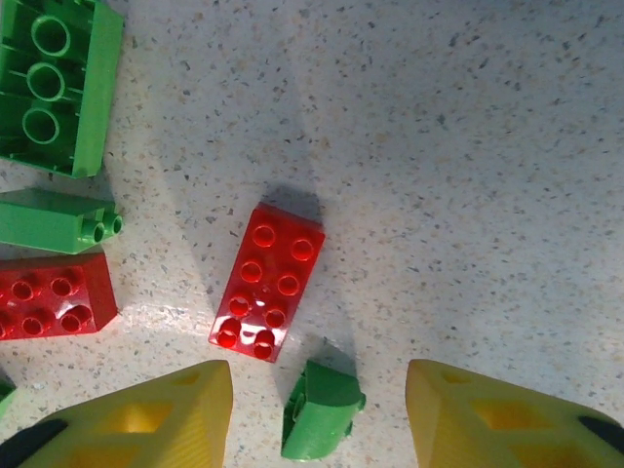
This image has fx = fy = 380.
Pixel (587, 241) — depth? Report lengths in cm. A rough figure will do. It's roughly 18cm from the lens.
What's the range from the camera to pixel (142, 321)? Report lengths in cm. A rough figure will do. Pixel (142, 321) sits about 18cm away.
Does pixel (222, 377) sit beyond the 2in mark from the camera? yes
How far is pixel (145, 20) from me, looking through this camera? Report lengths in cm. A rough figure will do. Looks like 15cm.
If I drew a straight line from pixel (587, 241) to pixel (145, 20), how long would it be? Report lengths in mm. About 219mm apart.
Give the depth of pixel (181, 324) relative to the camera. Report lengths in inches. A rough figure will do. 7in.
